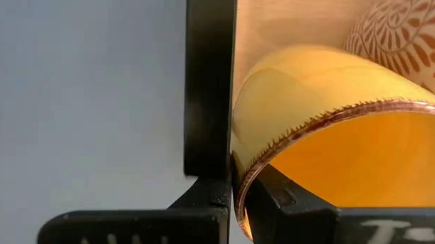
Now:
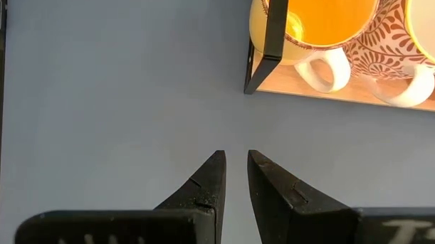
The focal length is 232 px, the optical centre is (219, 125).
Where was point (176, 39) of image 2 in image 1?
[121, 25]
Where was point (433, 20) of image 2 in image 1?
out of view
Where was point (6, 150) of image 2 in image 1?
out of view
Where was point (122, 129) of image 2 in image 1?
[64, 141]
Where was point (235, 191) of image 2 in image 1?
hidden
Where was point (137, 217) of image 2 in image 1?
on the gripper
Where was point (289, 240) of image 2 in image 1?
on the gripper
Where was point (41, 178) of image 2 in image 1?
out of view
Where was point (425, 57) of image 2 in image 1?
out of view
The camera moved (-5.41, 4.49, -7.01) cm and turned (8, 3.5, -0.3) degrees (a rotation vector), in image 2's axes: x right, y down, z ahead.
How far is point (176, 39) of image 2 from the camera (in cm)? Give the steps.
In image 1: (121, 25)
Lens distortion: small
Corrected for the turn = (121, 25) rotated by (-8, -3.5, 0.3) degrees = (110, 59)
Shift in x = 110 - 176 = -66 px
Pixels from centre = 110 - 219 = -109 px
Depth = (focal length * move right - pixels from centre * move ahead) / shift = (232 * (-5.41) - (-109) * (-7.01)) / (-66) = (-1255.12 - 764.09) / (-66) = -2019.21 / (-66) = 30.6 cm
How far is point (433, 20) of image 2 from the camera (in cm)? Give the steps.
In image 1: out of view, so can't triangulate
Estimated depth ≈ 20.6 cm
